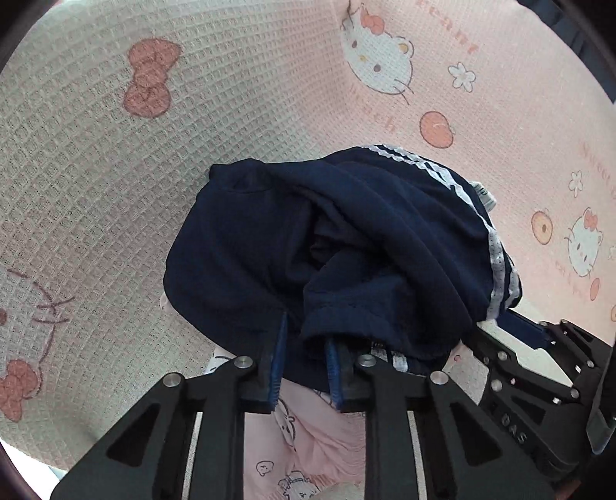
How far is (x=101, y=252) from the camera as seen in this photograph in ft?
0.366

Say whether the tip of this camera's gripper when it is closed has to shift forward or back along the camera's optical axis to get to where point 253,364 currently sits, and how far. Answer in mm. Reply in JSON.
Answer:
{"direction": "back", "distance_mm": 52}

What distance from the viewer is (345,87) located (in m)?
0.280

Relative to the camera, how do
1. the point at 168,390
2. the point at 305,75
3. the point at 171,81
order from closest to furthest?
the point at 168,390 → the point at 171,81 → the point at 305,75

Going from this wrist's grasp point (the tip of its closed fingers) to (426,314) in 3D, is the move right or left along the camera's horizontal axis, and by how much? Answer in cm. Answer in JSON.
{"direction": "right", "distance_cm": 6.3}

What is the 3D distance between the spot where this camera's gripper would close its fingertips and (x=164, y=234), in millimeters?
118

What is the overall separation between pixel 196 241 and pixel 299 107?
0.665 feet

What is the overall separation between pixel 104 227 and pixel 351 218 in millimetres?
148

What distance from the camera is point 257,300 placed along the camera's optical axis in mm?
120

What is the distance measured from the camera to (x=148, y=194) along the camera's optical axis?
0.130 meters

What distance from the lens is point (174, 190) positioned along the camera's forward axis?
14.8 cm

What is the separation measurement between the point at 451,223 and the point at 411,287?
5.5cm

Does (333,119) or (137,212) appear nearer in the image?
(137,212)

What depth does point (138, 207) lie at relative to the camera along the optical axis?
127 mm

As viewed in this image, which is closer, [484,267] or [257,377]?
[257,377]

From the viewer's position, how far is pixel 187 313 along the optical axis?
0.404ft

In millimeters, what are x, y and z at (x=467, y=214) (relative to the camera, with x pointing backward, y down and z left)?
(-132, -28, -110)

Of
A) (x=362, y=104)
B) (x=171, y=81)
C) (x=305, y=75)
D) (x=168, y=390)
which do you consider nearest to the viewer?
(x=168, y=390)

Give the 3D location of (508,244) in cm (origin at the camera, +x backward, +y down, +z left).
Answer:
(-28.3, -1.9, -33.2)

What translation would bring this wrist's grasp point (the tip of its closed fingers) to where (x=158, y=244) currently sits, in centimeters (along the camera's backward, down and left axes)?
(-2.1, -4.3, 10.8)

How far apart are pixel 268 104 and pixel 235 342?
20.8 cm

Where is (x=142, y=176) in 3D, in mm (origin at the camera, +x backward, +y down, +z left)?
(-121, -51, 104)

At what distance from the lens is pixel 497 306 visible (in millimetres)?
123

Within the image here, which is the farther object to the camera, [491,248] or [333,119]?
[333,119]

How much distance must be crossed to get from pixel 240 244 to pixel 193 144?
9.0cm

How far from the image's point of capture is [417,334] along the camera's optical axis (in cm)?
11.1

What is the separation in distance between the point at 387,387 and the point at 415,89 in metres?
0.438
